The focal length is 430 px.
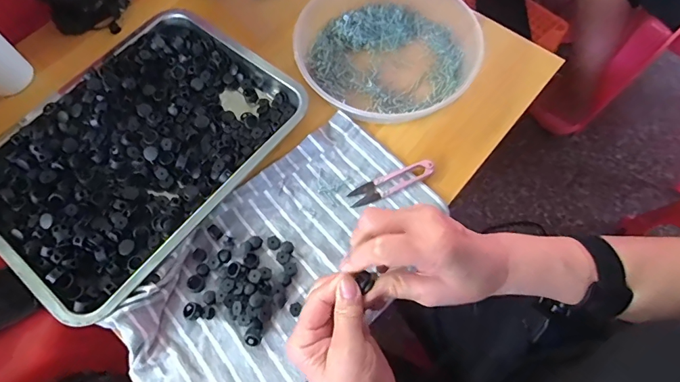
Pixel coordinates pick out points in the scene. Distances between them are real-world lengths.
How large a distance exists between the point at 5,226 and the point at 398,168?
43.6cm

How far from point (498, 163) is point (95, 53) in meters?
0.91

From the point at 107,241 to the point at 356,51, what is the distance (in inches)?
14.60

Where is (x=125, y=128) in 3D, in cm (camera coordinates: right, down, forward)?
(-25.3, -7.4, 50.3)

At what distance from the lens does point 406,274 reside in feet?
1.11

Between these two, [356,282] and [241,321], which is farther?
[241,321]

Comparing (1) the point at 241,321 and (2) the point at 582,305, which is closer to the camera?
(2) the point at 582,305

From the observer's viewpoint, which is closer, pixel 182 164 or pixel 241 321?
pixel 241 321

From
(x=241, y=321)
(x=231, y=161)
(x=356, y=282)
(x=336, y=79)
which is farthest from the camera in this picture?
(x=336, y=79)

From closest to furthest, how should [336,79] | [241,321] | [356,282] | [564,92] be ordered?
[356,282]
[241,321]
[336,79]
[564,92]

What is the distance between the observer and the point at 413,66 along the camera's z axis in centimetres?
55.9

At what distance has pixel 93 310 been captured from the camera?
0.41 metres

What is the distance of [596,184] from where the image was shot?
107.3 centimetres

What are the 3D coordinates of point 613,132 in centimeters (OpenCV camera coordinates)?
(70.3, -15.0, 112.9)

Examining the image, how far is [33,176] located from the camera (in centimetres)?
47.2

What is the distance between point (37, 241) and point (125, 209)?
0.292ft

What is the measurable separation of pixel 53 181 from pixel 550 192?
3.380 ft

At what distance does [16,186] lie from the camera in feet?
1.52

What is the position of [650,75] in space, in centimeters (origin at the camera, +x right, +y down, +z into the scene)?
(86.4, -32.2, 122.3)

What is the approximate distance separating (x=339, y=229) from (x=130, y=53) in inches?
13.52

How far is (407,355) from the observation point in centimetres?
60.6

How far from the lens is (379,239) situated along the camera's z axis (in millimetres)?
315

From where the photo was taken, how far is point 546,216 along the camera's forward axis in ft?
3.47
